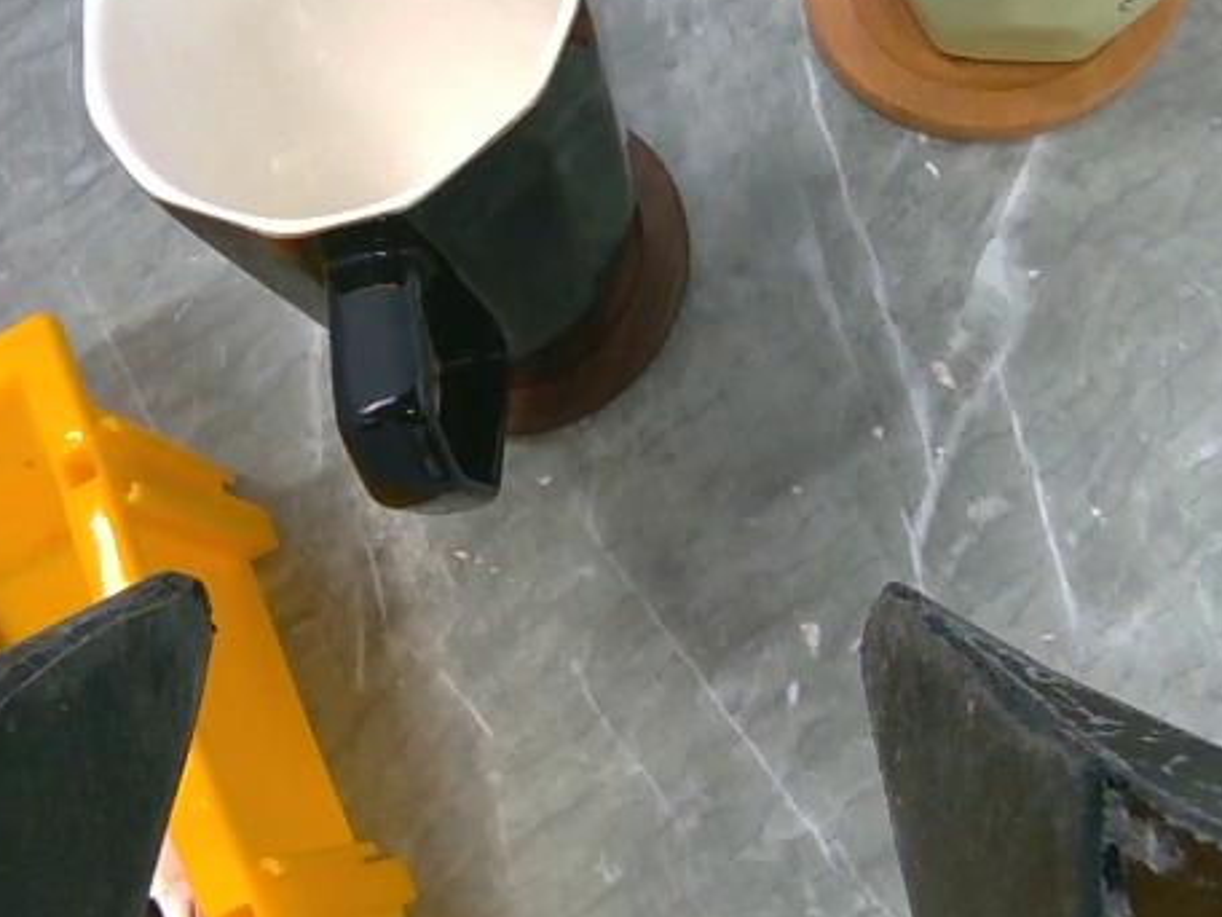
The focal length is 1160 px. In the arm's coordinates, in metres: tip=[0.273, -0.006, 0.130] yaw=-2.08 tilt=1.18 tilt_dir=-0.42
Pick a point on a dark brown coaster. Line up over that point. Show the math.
Dark brown coaster: pixel (582, 371)
Going straight down, the gripper lands at: (659, 684)
Error right in the image ≈ -0.016 m
Error up in the image ≈ 0.072 m
Image right, in the arm's axes = (cos(yaw), sin(yaw)) = (cos(-2.08), sin(-2.08)) = (-0.487, -0.873)
Image up, in the arm's axes = (-sin(yaw), cos(yaw)) = (0.873, -0.487)
Move = error right · image right + error up · image up = -0.016 · (-0.487, -0.873) + 0.072 · (0.873, -0.487) = (0.071, -0.021) m
New position = tip + move = (0.273, -0.006) + (0.071, -0.021) = (0.344, -0.027) m
Distance to move = √(0.071² + (-0.021)²) = 0.074 m
Already lined up (within 0.02 m)? 0.074 ≥ 0.02, so no
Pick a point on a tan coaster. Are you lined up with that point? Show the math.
Tan coaster: pixel (952, 97)
Going straight down, the gripper lands at: (659, 684)
Error right in the image ≈ 0.073 m
Error up in the image ≈ 0.137 m
Image right, in the arm's axes = (cos(yaw), sin(yaw)) = (cos(-2.08), sin(-2.08)) = (-0.487, -0.873)
Image up, in the arm's axes = (-sin(yaw), cos(yaw)) = (0.873, -0.487)
Move = error right · image right + error up · image up = 0.073 · (-0.487, -0.873) + 0.137 · (0.873, -0.487) = (0.084, -0.130) m
New position = tip + move = (0.273, -0.006) + (0.084, -0.130) = (0.357, -0.136) m
Distance to move = √(0.084² + (-0.130)²) = 0.155 m
Lined up (within 0.02 m)? 0.155 ≥ 0.02, so no
